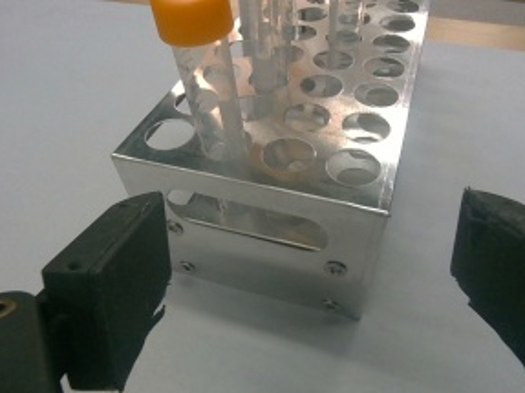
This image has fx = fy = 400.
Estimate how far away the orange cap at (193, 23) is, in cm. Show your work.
Real size ≈ 2.0 cm
Edges: (156, 23), (233, 23)
Size in the image = 233 - 156 = 77 px
Distance = focal length * real size / size in the image = 400 * 2.0 / 77 = 10.4 cm
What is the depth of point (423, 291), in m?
0.187
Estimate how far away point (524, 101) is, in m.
0.289
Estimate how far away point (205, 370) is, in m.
0.165
